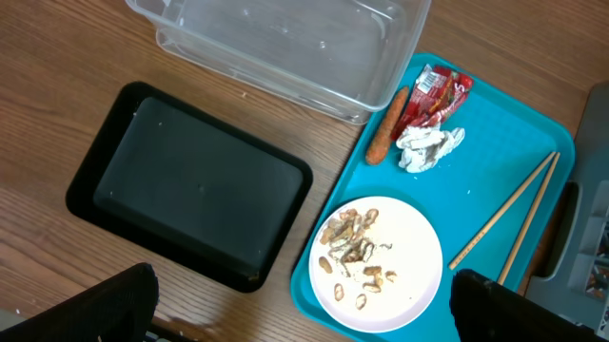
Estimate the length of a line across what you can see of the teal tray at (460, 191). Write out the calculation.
Physical size ≈ 30.6 cm
Edges: (342, 172), (527, 265)
Size in the image = √((527 − 342)² + (265 − 172)²) = 207 px
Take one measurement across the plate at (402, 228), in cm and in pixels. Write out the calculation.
Physical size ≈ 18.4 cm
Edges: (309, 264), (442, 264)
Size in the image = 442 − 309 = 133 px
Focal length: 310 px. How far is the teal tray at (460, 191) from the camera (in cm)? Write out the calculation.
Depth = focal length × physical size / size in the image = 310 × 30.6 / 207 = 45.8 cm
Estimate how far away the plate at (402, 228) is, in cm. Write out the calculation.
Depth = focal length × physical size / size in the image = 310 × 18.4 / 133 = 42.9 cm
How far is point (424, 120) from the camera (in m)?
0.432
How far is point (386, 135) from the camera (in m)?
0.423
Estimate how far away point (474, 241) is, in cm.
45.1
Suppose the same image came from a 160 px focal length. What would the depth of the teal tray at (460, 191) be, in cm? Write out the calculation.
Depth = focal length × physical size / size in the image = 160 × 30.6 / 207 = 23.7 cm
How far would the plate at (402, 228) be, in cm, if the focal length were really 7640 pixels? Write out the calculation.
Depth = focal length × physical size / size in the image = 7640 × 18.4 / 133 = 1057.0 cm
